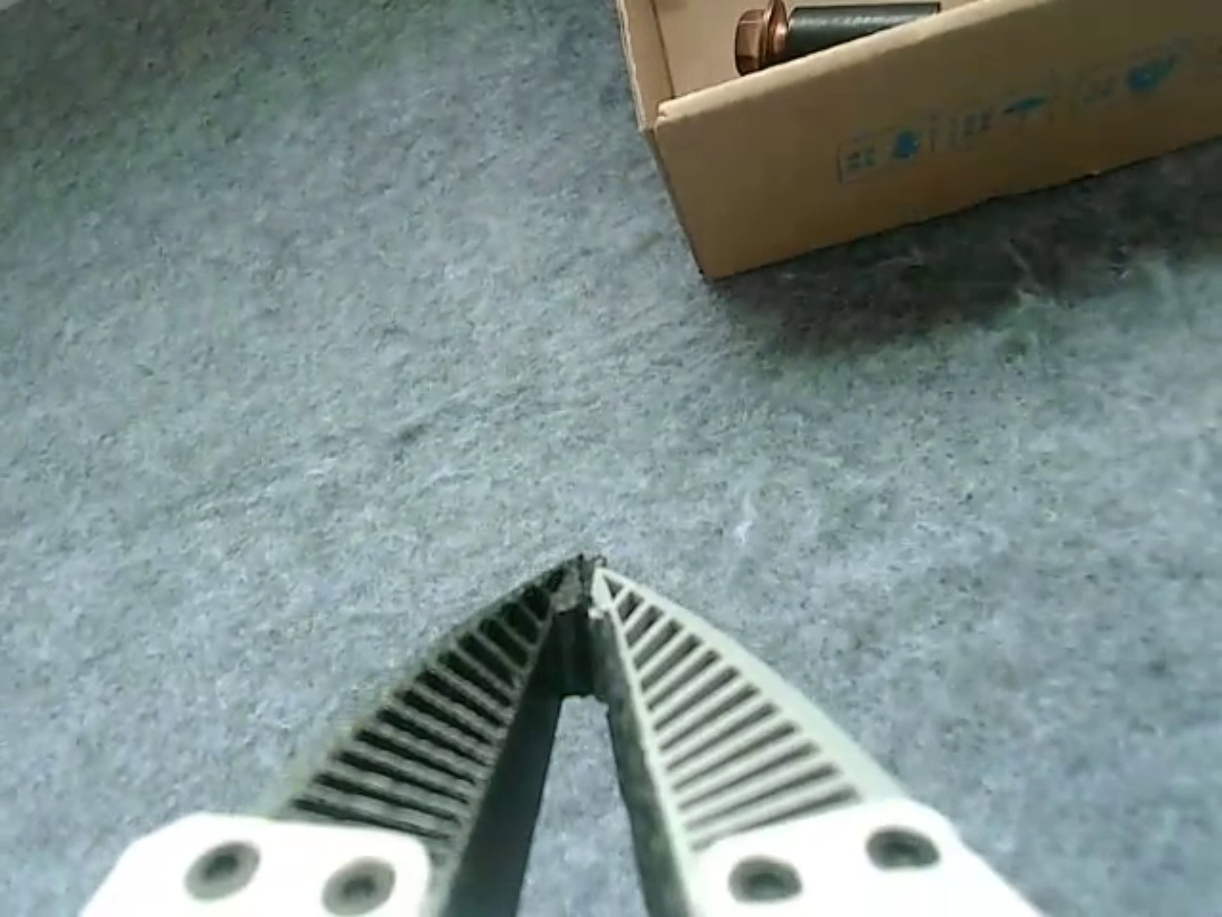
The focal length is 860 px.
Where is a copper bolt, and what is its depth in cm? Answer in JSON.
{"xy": [760, 29], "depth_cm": 21.0}
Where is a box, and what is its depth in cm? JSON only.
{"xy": [974, 104], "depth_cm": 16.5}
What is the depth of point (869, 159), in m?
0.174
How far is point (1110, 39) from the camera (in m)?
0.155
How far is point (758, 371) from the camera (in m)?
0.194
